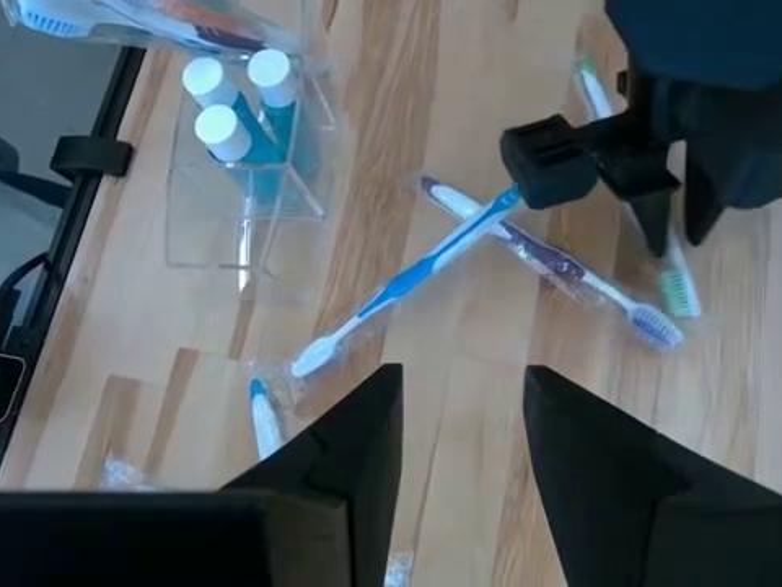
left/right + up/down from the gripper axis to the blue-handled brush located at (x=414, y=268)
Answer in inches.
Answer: left 0.4 in and down 1.6 in
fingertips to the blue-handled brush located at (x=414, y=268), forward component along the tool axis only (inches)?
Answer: around 8.3 in
